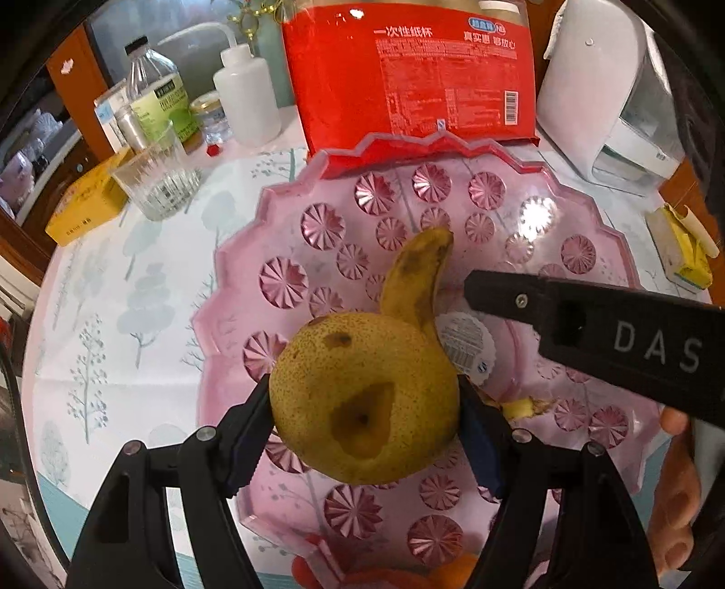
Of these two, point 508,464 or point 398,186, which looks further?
point 398,186

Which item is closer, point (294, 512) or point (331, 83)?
point (294, 512)

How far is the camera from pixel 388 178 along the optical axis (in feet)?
0.574

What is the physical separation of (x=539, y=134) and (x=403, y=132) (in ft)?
0.882

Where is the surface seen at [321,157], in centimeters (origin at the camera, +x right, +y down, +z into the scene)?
(-2.4, -9.2, 15.3)

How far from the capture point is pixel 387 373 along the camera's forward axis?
8.4 cm

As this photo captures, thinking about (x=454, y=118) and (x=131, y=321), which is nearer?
(x=131, y=321)

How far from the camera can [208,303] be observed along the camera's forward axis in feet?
0.381

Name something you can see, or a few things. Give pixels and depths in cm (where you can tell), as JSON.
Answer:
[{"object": "pink tray", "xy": [281, 204], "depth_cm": 14.7}, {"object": "yellow box", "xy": [86, 204]}, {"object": "speckled pear", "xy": [363, 399], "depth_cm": 8.3}, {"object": "glass tumbler", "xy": [157, 181]}, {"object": "red packet", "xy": [408, 77], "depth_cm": 17.0}, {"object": "green-labelled bottle", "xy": [159, 95]}]

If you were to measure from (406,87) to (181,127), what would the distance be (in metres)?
0.278

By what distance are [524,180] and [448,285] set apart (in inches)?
4.00

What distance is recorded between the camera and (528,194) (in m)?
0.168

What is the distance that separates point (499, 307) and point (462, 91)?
226mm

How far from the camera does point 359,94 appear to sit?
6.87 inches

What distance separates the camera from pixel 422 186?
18.1 centimetres

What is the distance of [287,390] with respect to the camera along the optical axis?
84mm

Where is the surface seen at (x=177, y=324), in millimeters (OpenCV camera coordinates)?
(-145, 13, 186)

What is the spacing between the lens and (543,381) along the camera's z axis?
15.4 cm
